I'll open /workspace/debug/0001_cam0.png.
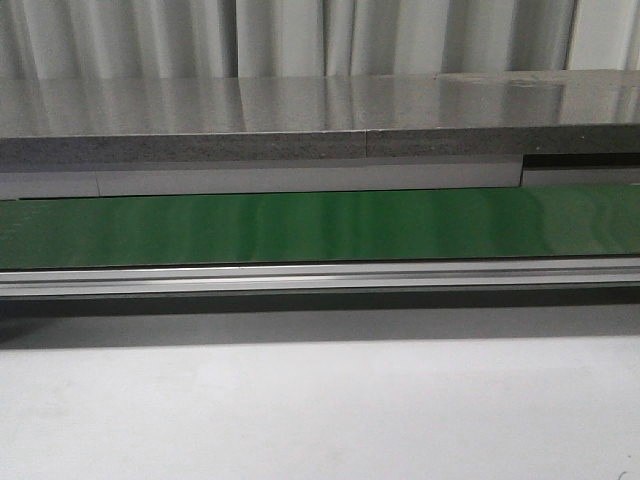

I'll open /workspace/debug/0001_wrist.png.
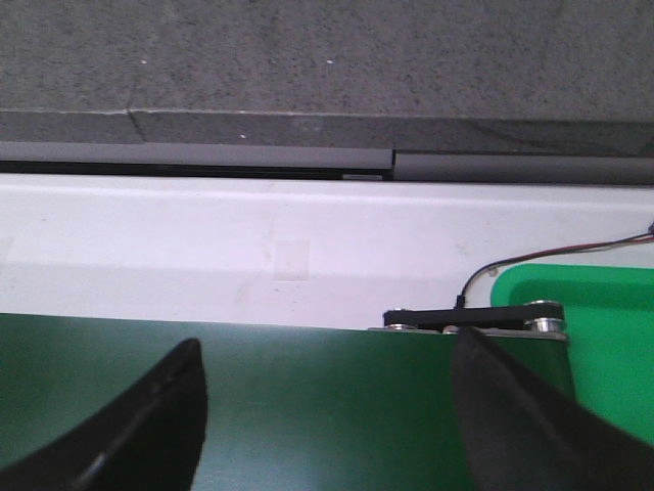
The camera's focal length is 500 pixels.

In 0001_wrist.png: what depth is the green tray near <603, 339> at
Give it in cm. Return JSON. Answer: {"answer_cm": 38.0}
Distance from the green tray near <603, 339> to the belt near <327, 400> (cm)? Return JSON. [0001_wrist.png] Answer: {"answer_cm": 22.0}
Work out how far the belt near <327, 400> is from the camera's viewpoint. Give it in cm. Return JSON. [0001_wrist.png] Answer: {"answer_cm": 30.7}
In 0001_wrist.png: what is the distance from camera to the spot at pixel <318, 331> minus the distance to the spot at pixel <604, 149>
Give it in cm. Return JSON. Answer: {"answer_cm": -7.0}
